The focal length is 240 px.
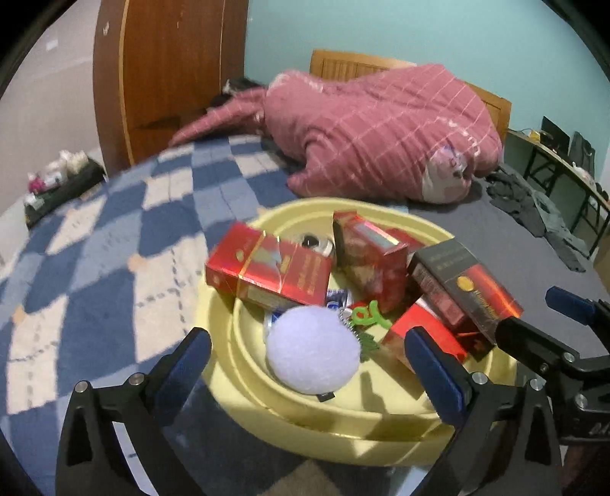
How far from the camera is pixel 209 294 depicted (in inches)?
6.15

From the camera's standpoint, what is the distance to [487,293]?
129 millimetres

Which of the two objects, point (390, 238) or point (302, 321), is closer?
point (302, 321)

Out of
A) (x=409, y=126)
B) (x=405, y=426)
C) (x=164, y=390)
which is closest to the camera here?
(x=164, y=390)

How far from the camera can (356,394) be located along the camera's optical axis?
0.146 metres

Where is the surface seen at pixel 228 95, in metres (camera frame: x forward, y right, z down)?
(1.175, -0.518, -1.060)

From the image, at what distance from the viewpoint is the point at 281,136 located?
39.6cm

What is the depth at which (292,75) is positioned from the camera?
534mm

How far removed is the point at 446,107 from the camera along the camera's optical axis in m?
0.384

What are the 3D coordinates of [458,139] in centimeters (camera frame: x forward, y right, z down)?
(29.0, 24.6, -20.0)

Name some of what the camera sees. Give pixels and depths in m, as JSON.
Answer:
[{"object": "white pompom keychain", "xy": [313, 349], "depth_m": 0.130}, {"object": "dark red-and-black box", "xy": [465, 286], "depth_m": 0.132}, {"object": "pale yellow basin", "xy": [381, 424], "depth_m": 0.109}, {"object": "blue-and-white checked blanket", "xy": [114, 244], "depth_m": 0.227}, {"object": "green charm", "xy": [368, 315], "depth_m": 0.150}, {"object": "folded pink quilt", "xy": [381, 134], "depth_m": 0.282}]

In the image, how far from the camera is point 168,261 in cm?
22.5

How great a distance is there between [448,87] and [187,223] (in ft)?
2.136

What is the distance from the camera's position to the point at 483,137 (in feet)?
1.075

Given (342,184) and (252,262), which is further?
(342,184)

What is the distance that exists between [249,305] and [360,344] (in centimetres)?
8.5

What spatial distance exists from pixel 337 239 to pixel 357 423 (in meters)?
0.156

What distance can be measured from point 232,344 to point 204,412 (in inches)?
2.11
